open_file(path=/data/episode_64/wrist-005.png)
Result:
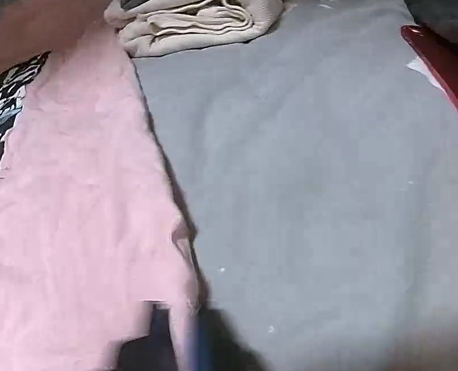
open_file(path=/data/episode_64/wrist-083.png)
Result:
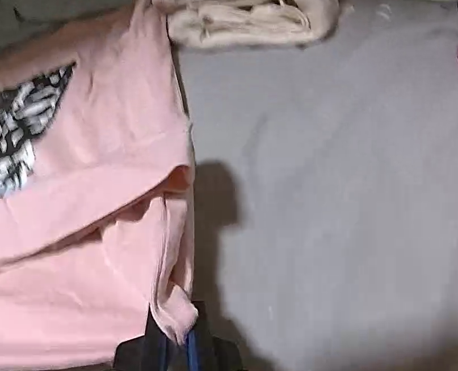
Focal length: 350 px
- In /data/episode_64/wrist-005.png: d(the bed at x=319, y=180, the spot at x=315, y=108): 5.6 cm
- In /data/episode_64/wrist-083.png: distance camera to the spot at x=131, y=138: 21.4 cm
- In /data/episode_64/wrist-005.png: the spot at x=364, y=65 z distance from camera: 21.8 cm
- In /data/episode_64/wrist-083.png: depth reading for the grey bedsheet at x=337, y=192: 16.4 cm
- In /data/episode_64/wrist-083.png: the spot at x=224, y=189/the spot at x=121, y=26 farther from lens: the spot at x=121, y=26
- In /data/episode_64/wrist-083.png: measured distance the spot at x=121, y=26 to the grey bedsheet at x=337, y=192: 34.8 cm
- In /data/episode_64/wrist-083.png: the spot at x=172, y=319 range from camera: 10.7 cm
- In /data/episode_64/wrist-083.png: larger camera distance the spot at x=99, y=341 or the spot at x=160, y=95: the spot at x=160, y=95
